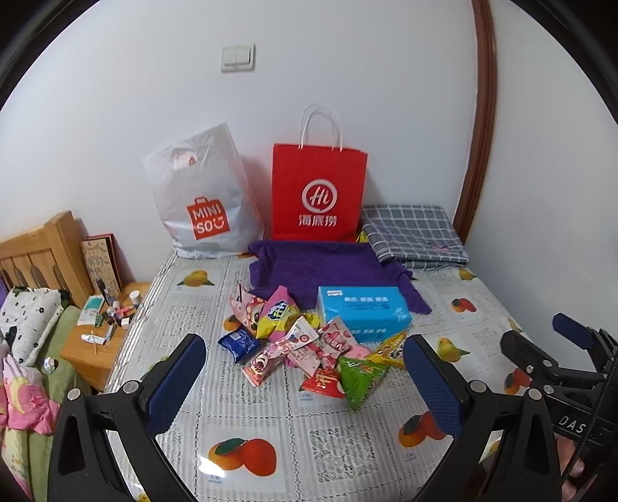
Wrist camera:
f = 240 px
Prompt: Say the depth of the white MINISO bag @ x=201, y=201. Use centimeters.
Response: It's about 48.6 cm away.

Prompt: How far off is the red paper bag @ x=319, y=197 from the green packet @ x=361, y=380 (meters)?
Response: Estimated: 0.427 m.

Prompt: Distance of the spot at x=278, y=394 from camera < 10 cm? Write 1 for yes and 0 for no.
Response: 0

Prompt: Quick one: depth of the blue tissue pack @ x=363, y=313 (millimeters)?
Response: The camera is 368 mm from the blue tissue pack @ x=363, y=313.

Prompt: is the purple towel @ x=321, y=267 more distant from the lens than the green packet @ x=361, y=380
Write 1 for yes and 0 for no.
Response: 1

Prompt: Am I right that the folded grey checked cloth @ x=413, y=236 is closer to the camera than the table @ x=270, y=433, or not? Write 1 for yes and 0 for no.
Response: 0

